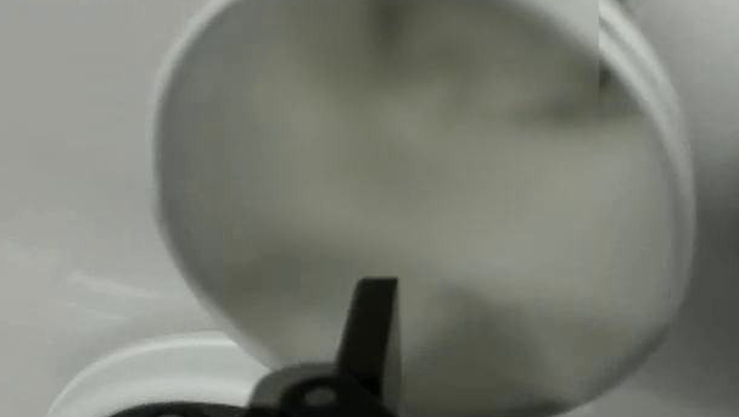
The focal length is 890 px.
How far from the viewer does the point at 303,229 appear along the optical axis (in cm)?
16.4

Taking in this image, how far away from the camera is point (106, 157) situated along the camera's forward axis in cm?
32.4

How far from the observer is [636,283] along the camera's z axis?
140 millimetres

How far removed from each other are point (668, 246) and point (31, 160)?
0.26 m

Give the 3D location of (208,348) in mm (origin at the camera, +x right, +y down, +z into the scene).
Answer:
(-60, 53, 348)

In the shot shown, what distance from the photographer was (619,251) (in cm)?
14.1

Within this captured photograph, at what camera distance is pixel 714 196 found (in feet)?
0.85

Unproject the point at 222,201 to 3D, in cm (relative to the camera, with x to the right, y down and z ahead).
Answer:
(-2.5, -0.1, 15.8)

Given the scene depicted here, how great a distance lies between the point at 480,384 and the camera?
0.16 meters

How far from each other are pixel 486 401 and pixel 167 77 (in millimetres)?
78

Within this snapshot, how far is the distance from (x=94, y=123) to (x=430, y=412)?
19.8cm

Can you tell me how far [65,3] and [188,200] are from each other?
167mm

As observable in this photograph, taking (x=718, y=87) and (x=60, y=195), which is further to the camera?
(x=60, y=195)

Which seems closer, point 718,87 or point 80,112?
point 718,87

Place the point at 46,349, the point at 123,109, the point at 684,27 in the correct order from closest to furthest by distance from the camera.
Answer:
the point at 684,27, the point at 123,109, the point at 46,349

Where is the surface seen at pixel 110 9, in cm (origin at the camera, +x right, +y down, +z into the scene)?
(-8.1, -6.3, 29.2)

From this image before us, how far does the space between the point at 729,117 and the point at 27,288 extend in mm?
275

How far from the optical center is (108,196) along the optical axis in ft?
1.09

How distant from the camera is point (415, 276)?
0.17 m

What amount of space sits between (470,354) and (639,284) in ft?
0.12

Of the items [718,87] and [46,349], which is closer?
[718,87]

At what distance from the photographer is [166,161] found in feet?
0.50

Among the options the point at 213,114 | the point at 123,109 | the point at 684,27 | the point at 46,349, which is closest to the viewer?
the point at 213,114
